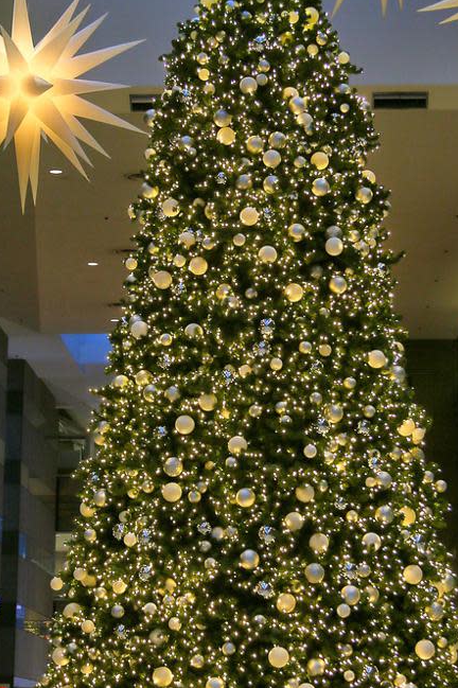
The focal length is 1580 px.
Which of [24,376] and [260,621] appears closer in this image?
[260,621]

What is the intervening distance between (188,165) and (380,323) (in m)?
1.70

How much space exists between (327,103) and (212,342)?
6.21ft

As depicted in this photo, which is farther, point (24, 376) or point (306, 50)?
point (24, 376)

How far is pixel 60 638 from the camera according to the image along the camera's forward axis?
10.3 metres

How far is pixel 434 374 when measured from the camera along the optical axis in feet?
124

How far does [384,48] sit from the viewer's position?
21.6 meters

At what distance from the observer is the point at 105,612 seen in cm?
1001

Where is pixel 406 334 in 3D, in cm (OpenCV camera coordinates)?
(117, -6, 1039)

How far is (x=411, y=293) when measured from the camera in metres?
34.0

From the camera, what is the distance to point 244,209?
1038 centimetres

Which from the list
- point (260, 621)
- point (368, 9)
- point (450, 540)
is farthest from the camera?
point (450, 540)

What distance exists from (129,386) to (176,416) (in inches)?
19.2

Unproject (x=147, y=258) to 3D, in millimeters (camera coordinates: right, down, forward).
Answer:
(-546, -580, 10702)

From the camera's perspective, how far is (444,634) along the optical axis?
1004 centimetres

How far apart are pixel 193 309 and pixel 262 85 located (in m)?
1.62

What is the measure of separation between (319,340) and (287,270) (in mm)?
514

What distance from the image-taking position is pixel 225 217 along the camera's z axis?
10.5 meters

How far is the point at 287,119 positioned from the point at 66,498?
44754mm

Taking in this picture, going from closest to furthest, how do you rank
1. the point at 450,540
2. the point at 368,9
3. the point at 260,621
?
the point at 260,621, the point at 368,9, the point at 450,540

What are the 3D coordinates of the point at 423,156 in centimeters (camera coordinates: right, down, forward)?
(303, -293, 2454)

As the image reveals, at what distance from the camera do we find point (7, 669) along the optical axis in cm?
4322

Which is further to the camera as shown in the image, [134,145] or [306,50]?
[134,145]
